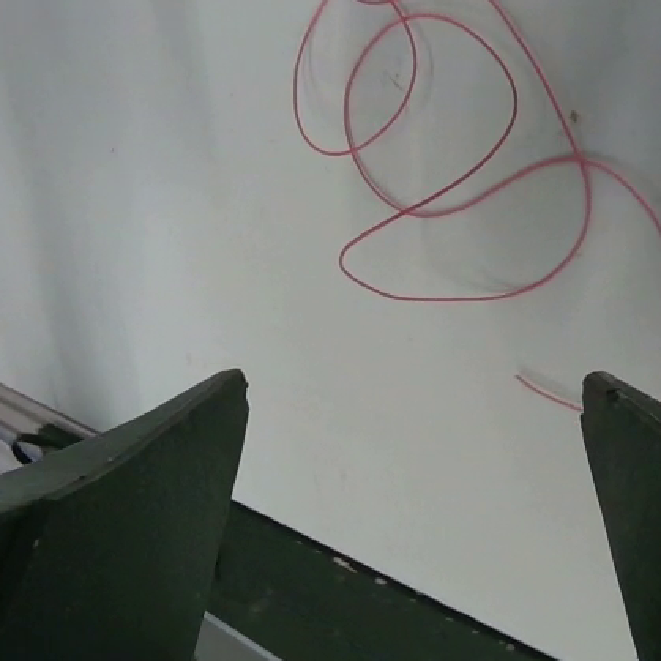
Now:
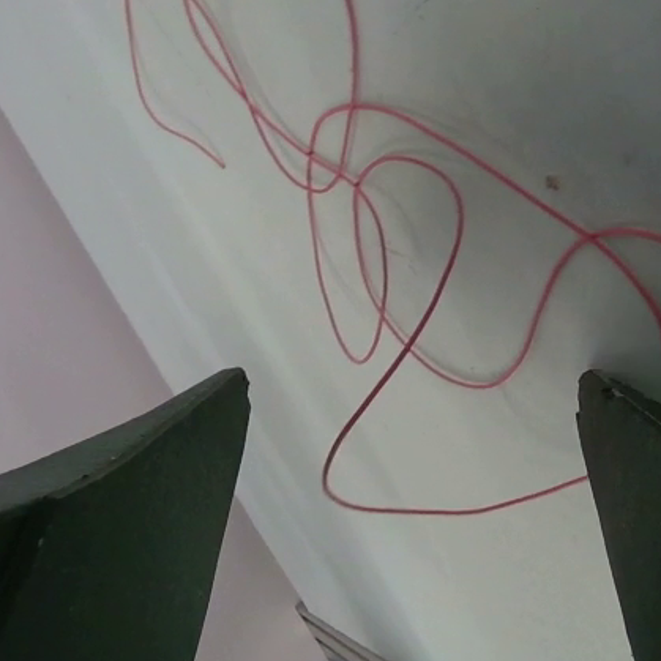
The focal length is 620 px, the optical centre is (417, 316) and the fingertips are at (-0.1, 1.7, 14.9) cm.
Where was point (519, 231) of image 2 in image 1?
[529, 130]
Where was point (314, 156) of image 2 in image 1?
out of view
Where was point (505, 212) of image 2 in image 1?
[528, 113]
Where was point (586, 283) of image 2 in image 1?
[553, 183]
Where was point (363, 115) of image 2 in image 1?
out of view
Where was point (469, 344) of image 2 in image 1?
[417, 181]
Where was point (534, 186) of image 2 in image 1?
[563, 111]
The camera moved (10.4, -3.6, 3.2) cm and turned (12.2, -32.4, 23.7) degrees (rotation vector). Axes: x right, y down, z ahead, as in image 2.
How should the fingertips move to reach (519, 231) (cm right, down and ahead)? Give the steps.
Same point in image 1: (529, 130)
Lens distortion: small
Without the rotation = (529, 130) rotated by (-12.2, 32.4, -23.7) degrees = (865, 118)
Disparity in x = 865 − 519 = 346 px
Pixels from centre = 865 − 417 = 448 px
Depth = (focal length × move right − pixels from centre × move ahead) / disparity = (620 × 10.4 − 448 × 3.2) / 346 = (6448 − 1433.6) / 346 = 5014.4 / 346 = 14.5 cm
Right of the camera = (x − centre x) × depth / focal length = (519 − 417) × 14.5 / 620 = 2.4 cm
Down from the camera = (y − centre y) × depth / focal length = (231 − 316) × 14.5 / 620 = -2.0 cm
Offset = (right, down, depth) − fingertips = (2.4, -2.0, 14.5) − (-0.1, 1.7, 14.9) = (2.5, -3.7, -0.4) cm
Between the fingers? no
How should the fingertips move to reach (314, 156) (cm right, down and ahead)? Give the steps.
Same point in image 1: out of view, so can't triangulate
Depth ≈ 20.2 cm
Right of the camera = (x − centre x) × depth / focal length = (314 − 417) × 20.2 / 620 = -3.4 cm
Down from the camera = (y − centre y) × depth / focal length = (156 − 316) × 20.2 / 620 = -5.2 cm
Offset = (right, down, depth) − fingertips = (-3.4, -5.2, 20.2) − (-0.1, 1.7, 14.9) = (-3.3, -6.9, 5.3) cm
Between the fingers? no
